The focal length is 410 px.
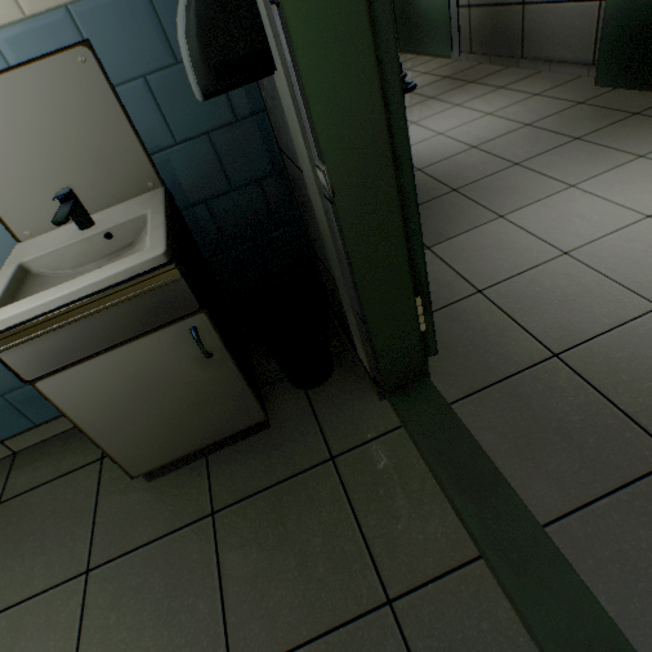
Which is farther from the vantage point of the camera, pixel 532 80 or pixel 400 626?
pixel 532 80

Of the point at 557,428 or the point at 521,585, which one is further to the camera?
the point at 557,428

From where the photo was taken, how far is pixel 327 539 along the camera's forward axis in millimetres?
1462

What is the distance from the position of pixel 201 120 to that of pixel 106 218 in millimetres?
515

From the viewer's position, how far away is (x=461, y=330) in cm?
197

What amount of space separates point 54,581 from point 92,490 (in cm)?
34

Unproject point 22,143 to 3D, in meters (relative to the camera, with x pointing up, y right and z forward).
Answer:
(0.64, -1.06, 1.34)

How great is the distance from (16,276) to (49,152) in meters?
0.46

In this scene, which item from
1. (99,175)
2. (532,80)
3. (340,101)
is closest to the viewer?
(340,101)

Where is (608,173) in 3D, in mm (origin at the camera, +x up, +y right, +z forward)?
(961, 1750, 2571)

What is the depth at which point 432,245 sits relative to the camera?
2.50 metres

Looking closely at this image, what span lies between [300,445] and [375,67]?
1.38m

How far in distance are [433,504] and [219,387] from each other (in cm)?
85

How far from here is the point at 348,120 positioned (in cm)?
104

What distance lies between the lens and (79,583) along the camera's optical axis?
1563mm

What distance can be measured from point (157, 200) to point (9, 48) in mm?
623

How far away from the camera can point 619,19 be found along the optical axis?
306cm

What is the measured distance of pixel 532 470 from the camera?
1.46 m

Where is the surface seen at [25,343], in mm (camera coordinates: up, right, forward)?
(-47, -890, 1186)

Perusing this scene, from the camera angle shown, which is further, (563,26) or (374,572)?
(563,26)

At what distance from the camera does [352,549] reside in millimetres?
1422

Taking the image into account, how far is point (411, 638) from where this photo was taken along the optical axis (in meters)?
1.23

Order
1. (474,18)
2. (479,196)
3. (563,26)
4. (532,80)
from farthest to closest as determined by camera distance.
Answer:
(474,18) > (532,80) > (563,26) > (479,196)
